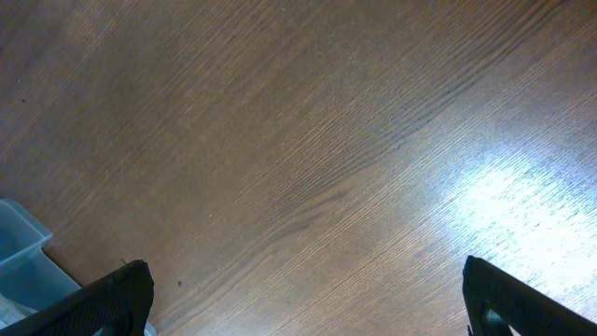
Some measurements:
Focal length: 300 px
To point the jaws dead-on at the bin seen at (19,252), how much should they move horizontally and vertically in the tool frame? left 12.0 inches and down 5.9 inches
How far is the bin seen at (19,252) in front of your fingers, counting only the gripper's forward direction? 7.3 inches
